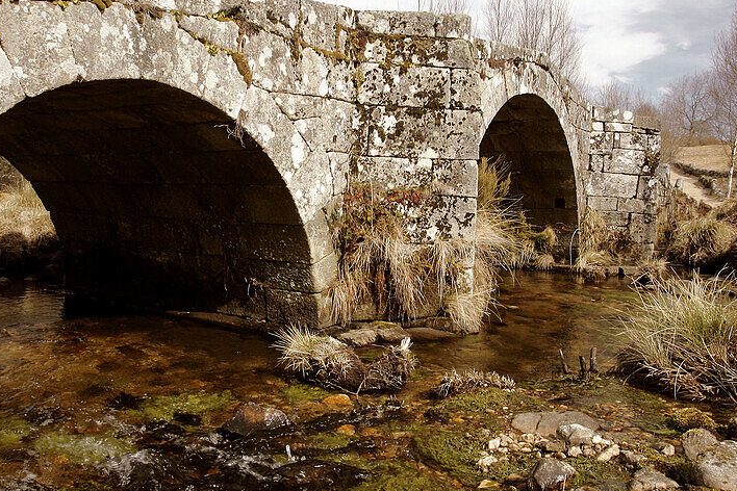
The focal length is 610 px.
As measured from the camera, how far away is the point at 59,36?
3.49 m

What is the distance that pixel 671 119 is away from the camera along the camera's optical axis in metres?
36.0

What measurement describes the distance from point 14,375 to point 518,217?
8182mm

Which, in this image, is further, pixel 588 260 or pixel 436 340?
pixel 588 260

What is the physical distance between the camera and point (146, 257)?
632 centimetres

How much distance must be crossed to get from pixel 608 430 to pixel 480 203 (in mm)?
4345

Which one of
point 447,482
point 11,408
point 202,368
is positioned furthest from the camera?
point 202,368

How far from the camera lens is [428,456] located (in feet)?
10.9

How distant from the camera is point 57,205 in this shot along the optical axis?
21.5 ft

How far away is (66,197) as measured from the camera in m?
6.37

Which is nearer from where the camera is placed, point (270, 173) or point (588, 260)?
point (270, 173)

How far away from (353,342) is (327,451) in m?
1.82

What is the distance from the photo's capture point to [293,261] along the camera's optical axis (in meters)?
5.40

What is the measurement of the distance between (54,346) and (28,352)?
21cm

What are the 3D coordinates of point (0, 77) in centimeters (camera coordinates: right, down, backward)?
(-203, -93, -324)

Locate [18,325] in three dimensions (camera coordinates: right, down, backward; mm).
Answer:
(-3362, 763, -5684)

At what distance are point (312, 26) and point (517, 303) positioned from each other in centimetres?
428

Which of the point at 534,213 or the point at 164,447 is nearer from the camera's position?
the point at 164,447

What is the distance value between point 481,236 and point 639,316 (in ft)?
5.57

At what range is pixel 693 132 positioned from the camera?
34.8m

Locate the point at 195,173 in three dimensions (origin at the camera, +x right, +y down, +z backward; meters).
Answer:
(-1.54, -0.64, -5.33)

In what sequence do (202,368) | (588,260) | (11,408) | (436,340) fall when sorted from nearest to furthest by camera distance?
(11,408), (202,368), (436,340), (588,260)

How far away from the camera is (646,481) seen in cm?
299
